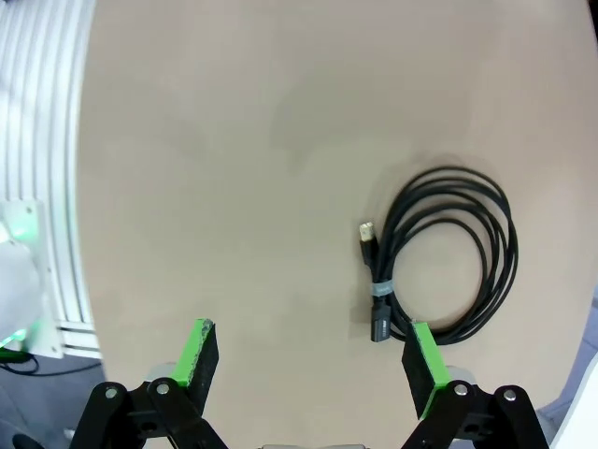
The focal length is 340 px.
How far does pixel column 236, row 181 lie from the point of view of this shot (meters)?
Depth: 0.256 m.
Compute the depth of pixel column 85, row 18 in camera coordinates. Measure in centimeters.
Roughly 33.2 cm from the viewpoint.
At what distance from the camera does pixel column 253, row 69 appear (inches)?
Close to 9.5 in.
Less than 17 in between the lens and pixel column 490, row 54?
Yes.
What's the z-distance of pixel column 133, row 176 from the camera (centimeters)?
The camera is 24.6 cm from pixel column 133, row 176.
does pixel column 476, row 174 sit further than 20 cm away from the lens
Yes.
